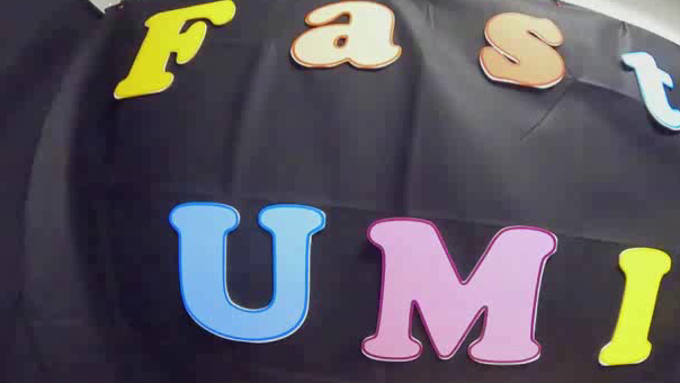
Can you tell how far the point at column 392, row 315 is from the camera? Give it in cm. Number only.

61.9

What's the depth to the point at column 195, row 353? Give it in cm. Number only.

66.8

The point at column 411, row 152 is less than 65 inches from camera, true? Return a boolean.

True

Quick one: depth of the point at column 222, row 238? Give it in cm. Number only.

68.4

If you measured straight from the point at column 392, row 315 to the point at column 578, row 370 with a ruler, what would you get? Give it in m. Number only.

0.429

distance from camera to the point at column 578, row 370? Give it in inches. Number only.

21.1

